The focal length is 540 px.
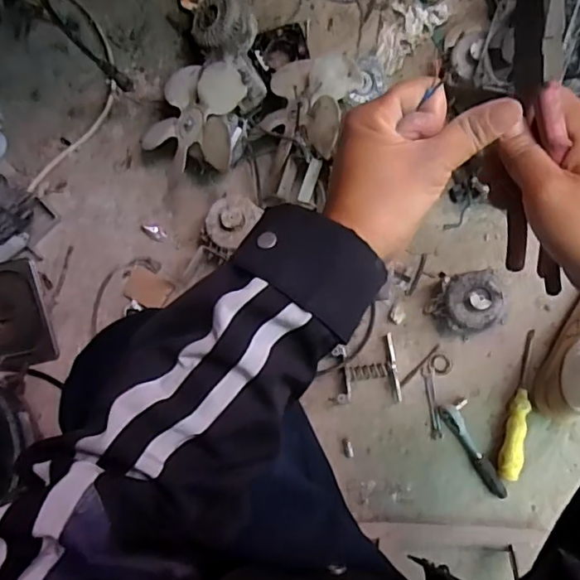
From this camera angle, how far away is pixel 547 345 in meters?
0.751

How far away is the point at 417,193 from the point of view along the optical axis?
286mm

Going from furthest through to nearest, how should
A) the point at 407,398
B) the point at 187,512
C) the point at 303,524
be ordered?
the point at 407,398
the point at 303,524
the point at 187,512

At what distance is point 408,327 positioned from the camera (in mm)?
779

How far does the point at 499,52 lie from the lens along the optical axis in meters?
0.705

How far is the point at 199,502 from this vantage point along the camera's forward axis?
27.4cm

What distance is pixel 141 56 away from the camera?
83.2cm

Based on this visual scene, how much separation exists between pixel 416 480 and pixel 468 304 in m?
0.256

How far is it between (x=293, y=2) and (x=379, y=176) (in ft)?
2.159

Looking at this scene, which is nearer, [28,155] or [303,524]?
[303,524]

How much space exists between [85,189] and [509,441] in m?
0.721

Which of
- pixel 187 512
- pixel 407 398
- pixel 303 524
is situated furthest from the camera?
pixel 407 398

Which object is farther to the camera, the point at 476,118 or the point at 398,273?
the point at 398,273

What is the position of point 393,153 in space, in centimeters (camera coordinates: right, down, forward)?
(5.5, -7.2, 28.3)

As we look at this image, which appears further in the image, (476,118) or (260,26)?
(260,26)

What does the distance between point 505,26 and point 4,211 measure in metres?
0.731

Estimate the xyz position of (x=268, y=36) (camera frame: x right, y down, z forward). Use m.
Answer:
(-0.032, -0.371, 0.789)

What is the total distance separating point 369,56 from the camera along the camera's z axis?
0.787 metres

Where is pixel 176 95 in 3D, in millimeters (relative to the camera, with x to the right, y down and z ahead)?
(-159, -273, 754)

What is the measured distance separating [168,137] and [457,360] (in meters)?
0.520

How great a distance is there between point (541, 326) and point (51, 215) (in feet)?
2.424

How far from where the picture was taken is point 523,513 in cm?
74.1

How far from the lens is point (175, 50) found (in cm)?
83.3
